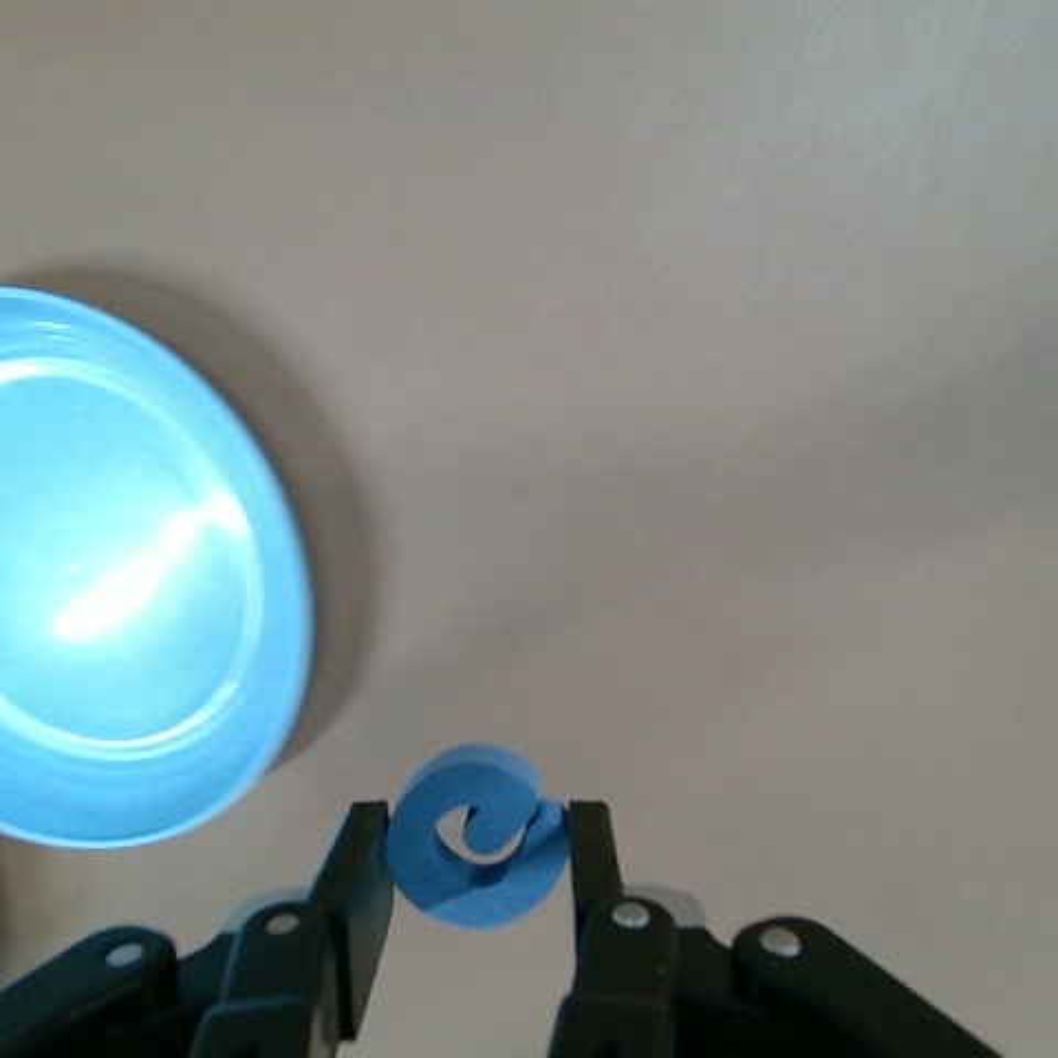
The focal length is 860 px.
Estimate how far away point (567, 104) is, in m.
0.245
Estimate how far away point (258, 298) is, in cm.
27.1
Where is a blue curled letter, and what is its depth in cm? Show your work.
Position in the image: (479, 838)
Edge pixels: (413, 902), (539, 775)
Span in pixels = sqrt((539 - 413)^2 + (902 - 775)^2) = 179 px
Actual span ≈ 3.1 cm
Distance = focal length * actual span / span in pixels = 860 * 3.1 / 179 = 14.9 cm
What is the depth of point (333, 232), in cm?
26.3
